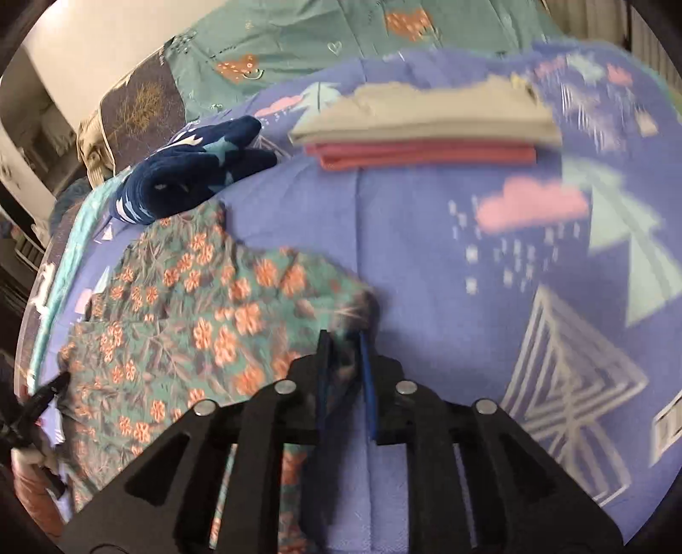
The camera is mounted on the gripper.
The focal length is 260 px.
[request] From the camera's point of view, is the point at (199,272) or the point at (247,68) farther away?
[reply] the point at (247,68)
[request] Which is at less depth: the point at (304,45) or the point at (449,254)?
[reply] the point at (449,254)
[request] The point at (192,273) vs the point at (397,369), which is nearer the lens?
[reply] the point at (397,369)
